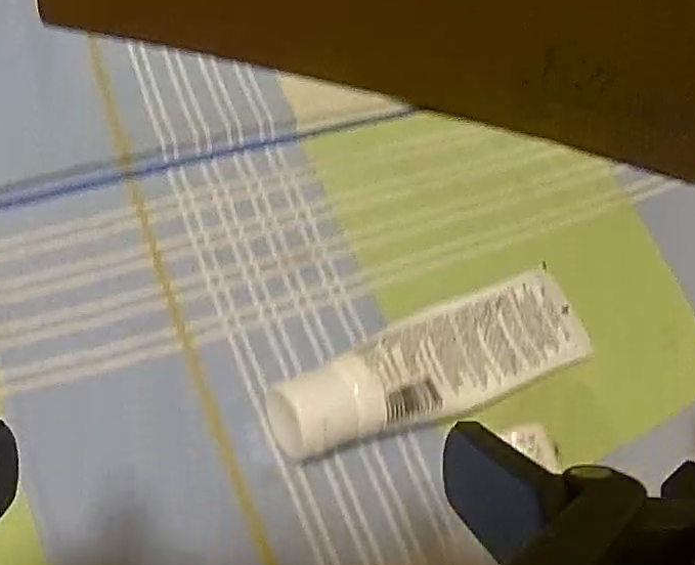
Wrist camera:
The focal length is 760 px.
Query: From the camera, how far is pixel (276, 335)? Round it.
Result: The distance between the camera and pixel (276, 335) comes out to 0.28 m.
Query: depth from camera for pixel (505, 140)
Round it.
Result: The camera sees pixel (505, 140) at a depth of 0.35 m.
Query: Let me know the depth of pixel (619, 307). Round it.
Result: Seen from the camera, pixel (619, 307) lies at a depth of 0.33 m.
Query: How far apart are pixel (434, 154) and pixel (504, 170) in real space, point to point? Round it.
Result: A straight line from pixel (434, 154) to pixel (504, 170) would be 0.03 m long.
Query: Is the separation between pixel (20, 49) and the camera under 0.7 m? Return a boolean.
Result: True
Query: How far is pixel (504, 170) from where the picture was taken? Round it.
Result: Pixel (504, 170) lies at roughly 0.34 m from the camera.
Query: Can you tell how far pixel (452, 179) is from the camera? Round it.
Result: Pixel (452, 179) is at a depth of 0.34 m.
